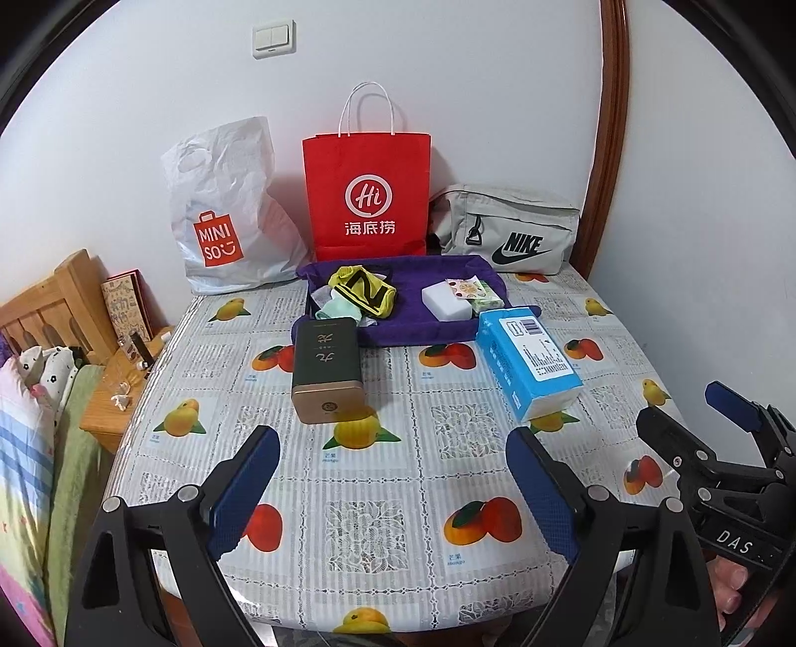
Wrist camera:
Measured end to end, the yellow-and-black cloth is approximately 11 centimetres.
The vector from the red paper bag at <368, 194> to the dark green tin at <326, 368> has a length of 35 centimetres.
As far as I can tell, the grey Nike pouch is 56 centimetres from the camera.
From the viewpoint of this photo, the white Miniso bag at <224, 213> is 41 centimetres away.
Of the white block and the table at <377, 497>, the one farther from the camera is the white block.
